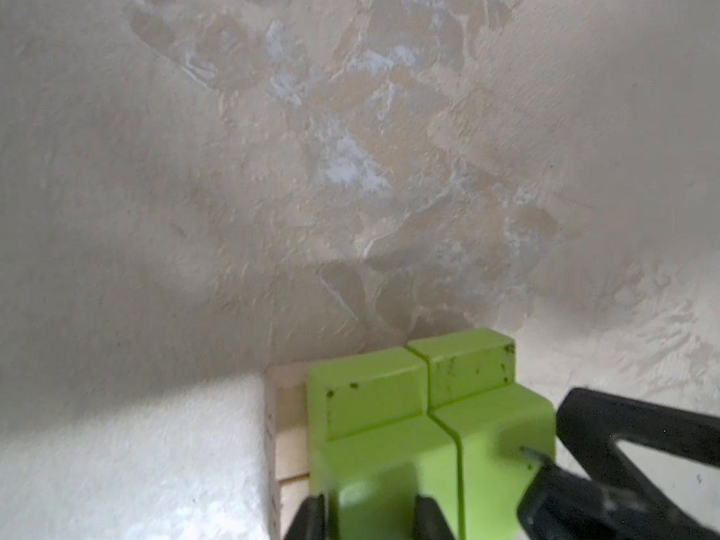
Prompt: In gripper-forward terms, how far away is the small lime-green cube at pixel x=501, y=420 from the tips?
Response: The gripper's remaining advance to be level with the small lime-green cube at pixel x=501, y=420 is 1.6cm.

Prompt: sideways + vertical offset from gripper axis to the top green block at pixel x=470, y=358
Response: For a straight-on approach to the top green block at pixel x=470, y=358, shift the end effector 2.9cm right and 0.4cm up.

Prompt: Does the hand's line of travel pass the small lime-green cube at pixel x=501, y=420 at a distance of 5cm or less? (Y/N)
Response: Y

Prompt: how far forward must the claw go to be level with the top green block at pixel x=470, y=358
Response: For the fingertips to be even with the top green block at pixel x=470, y=358, the arm must advance 3.2cm.

